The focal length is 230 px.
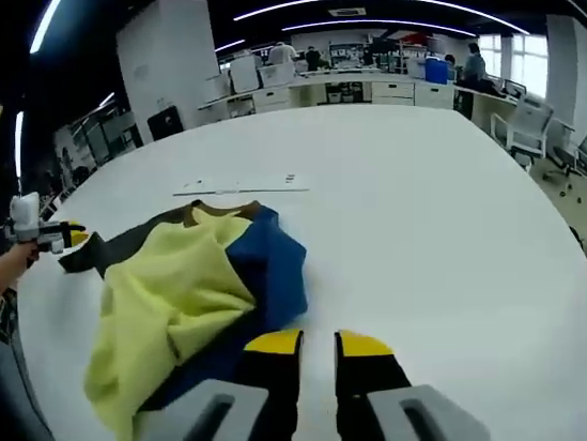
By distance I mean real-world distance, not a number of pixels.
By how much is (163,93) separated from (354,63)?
4669 millimetres

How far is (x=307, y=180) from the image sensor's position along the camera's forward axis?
0.355 meters

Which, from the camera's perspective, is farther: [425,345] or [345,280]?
[345,280]

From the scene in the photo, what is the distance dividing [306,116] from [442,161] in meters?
0.499

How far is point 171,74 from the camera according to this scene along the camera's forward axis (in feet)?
6.870

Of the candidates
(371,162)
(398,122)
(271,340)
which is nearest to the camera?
(271,340)

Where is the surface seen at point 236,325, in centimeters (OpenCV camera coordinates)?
(-4.9, 8.7, 17.0)

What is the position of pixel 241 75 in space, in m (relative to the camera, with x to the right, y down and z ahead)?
(-0.572, -1.489, 1.938)

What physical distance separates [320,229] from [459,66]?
4.748m

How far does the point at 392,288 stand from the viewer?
0.182 m

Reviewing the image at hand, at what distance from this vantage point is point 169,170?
570 millimetres

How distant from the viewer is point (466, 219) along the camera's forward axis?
22.1 cm

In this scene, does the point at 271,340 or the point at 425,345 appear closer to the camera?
the point at 271,340

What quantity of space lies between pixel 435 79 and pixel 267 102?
5.525 feet

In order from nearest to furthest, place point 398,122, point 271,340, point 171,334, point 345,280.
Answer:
point 271,340 → point 171,334 → point 345,280 → point 398,122

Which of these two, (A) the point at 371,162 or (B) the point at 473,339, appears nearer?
(B) the point at 473,339

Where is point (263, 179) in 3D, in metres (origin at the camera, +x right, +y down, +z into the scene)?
(-0.053, -0.071, 0.386)

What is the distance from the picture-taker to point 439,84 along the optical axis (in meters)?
1.493

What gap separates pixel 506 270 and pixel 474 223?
7.9 cm

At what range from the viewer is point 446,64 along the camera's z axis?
1.383 meters

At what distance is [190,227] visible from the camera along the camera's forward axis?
0.293 m

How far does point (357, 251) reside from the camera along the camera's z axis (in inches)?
8.85

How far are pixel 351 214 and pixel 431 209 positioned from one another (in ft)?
0.351
